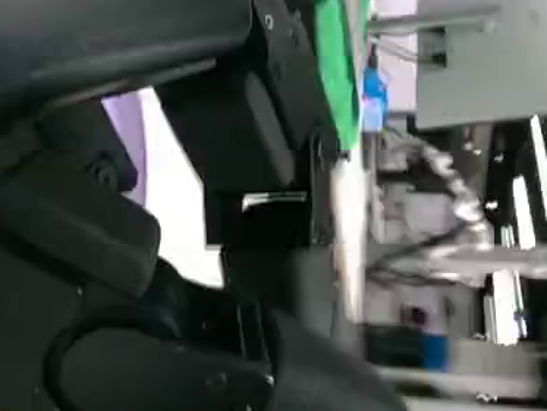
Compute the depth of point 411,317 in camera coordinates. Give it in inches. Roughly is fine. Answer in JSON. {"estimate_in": 209}
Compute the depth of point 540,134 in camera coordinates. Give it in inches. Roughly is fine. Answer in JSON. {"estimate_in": 190}
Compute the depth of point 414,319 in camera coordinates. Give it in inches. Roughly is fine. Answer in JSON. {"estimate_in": 209}
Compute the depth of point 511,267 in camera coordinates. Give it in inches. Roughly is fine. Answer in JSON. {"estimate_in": 100}
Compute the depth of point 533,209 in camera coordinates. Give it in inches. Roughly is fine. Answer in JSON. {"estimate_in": 196}
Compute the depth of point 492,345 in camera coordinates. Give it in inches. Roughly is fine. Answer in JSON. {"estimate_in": 198}
